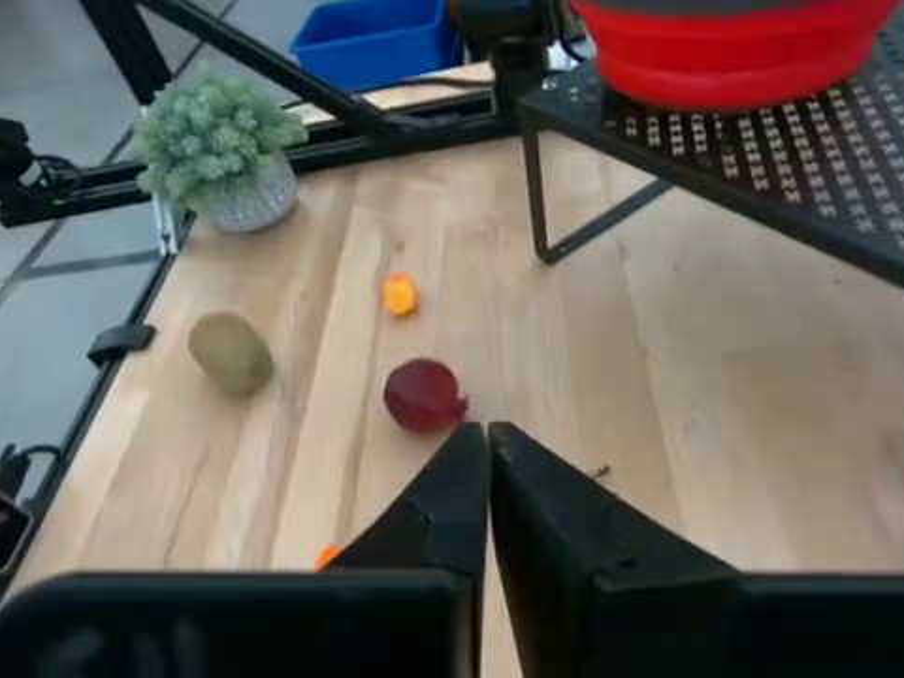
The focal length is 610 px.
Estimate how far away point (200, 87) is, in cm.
52.6
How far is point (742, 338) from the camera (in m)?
0.393
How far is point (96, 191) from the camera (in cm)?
73.0
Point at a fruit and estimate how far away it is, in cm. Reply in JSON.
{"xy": [228, 349], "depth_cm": 44.0}
